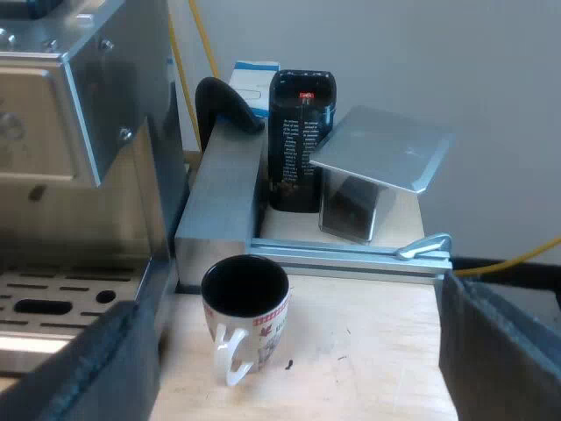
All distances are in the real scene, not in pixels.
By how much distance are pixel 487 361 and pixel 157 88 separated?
19.11 inches

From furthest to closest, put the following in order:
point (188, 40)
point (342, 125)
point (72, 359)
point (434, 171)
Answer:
point (188, 40)
point (342, 125)
point (434, 171)
point (72, 359)

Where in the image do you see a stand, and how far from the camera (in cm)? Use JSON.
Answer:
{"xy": [381, 149], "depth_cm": 66.2}

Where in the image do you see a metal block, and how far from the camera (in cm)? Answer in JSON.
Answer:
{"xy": [223, 197], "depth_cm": 64.0}

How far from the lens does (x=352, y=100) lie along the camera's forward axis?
4.586 ft

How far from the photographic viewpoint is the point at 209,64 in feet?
4.403

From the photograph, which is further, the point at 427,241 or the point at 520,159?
the point at 520,159

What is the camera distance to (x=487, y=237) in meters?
1.647

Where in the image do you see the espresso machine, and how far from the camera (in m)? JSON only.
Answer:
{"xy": [79, 114], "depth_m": 0.362}

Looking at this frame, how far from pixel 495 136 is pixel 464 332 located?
4.775 feet

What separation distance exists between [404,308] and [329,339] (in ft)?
0.336

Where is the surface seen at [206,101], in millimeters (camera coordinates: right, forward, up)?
(-120, 788, 174)

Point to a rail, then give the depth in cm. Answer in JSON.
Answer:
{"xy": [351, 256], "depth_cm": 64.2}

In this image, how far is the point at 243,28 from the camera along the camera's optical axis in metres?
1.302

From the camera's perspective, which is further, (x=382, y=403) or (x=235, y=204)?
(x=235, y=204)

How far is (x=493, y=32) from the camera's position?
126.9cm

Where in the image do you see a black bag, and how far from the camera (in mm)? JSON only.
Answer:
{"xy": [301, 140], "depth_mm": 685}

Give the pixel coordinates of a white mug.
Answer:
[245, 309]

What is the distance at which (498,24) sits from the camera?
4.128ft

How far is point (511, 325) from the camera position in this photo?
0.288 feet

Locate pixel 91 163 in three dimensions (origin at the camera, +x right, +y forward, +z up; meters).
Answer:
(-0.141, 0.386, 0.040)

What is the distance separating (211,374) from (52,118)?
297 millimetres

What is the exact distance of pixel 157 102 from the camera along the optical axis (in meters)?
0.526
